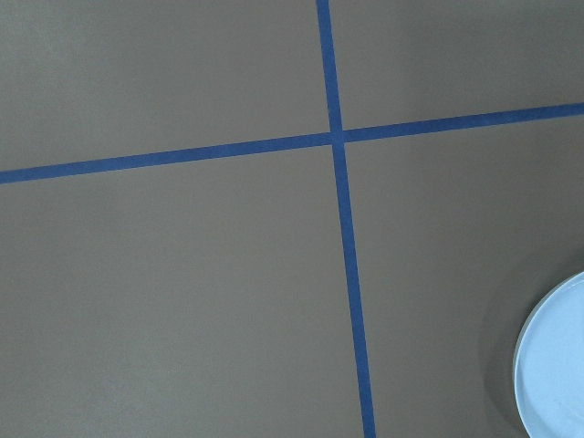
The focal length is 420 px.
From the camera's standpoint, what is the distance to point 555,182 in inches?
13.22

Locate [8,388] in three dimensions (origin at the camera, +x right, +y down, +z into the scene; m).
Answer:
(-0.236, 0.139, 0.351)

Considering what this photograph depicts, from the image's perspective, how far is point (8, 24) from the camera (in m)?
0.334

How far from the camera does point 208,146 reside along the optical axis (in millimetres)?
338

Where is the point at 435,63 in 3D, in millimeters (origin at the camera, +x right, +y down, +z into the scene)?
(112, -124, 332)

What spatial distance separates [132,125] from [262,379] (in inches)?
9.05

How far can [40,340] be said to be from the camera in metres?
0.348

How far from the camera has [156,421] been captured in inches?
13.83

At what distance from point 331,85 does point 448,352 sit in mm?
235

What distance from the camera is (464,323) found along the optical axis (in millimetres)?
343

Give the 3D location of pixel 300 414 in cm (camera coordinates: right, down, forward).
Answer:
(0.7, 15.9, 35.0)

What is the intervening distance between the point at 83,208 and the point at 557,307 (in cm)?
38.4

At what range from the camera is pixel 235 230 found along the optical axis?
0.341 metres

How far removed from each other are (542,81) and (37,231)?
419 millimetres

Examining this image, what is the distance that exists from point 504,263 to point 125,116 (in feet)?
1.063

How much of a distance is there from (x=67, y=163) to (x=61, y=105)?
46 mm

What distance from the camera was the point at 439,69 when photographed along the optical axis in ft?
1.090

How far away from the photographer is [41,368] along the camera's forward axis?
35.0 centimetres
